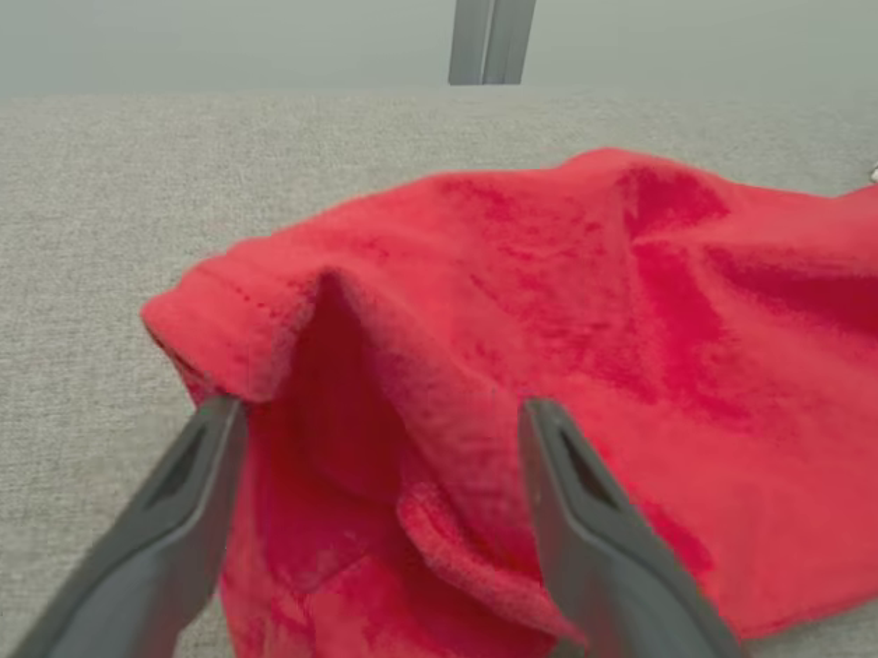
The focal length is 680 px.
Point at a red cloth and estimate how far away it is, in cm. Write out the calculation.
Pixel: (829, 363)
Edges: (597, 153), (823, 615)
Apparent span = sqrt((823 - 597)^2 + (615 - 153)^2) = 514 px
True span ≈ 12.3 cm
Distance from the camera = focal length * true span / apparent span = 680 * 12.3 / 514 = 16.3 cm
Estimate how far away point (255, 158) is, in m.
0.295
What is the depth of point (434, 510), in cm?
13.6
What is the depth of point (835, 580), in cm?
14.8
